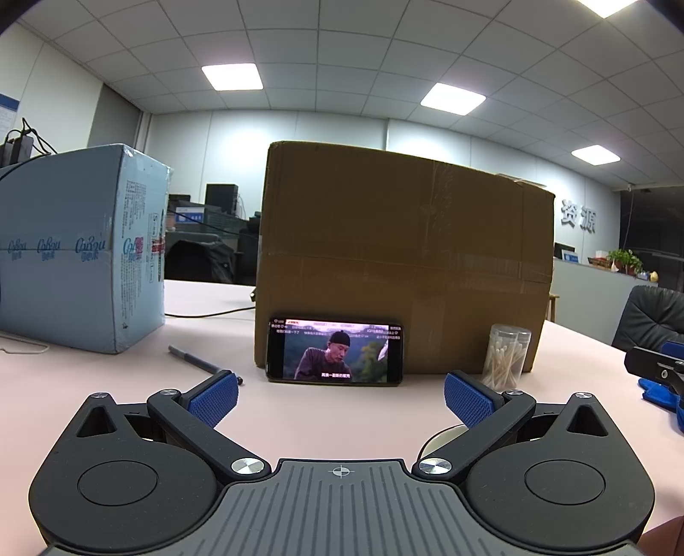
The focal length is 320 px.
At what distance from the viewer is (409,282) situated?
0.389m

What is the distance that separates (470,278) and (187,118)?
4742mm

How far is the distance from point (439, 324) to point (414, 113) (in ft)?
12.965

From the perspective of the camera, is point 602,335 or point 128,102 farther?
point 128,102

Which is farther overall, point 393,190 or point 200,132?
point 200,132

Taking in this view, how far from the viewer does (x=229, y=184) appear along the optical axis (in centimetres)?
358.0

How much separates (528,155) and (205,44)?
4510 millimetres

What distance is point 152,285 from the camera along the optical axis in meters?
0.442

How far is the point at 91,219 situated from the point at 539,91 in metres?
3.526

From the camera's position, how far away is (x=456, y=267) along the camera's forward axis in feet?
1.283

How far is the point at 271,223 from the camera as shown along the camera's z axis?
0.360m

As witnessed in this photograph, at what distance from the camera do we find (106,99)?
8.027ft

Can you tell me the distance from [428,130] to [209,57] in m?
2.946

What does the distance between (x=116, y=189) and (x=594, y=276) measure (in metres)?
3.620

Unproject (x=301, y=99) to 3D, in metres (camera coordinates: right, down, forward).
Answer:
(-0.516, -2.430, 3.408)

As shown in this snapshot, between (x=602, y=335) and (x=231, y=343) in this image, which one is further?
(x=602, y=335)

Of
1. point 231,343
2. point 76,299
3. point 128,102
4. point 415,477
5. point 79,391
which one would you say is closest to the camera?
point 415,477

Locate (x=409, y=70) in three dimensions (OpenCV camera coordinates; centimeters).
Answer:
(64.2, -218.1, 248.9)

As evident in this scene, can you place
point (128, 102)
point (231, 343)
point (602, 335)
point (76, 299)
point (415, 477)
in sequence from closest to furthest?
point (415, 477) < point (76, 299) < point (231, 343) < point (602, 335) < point (128, 102)

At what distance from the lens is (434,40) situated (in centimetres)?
189.7

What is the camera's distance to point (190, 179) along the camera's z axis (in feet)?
12.435

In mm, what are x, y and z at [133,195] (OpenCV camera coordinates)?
(-281, -134, 346)

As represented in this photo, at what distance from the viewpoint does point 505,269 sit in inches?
15.63
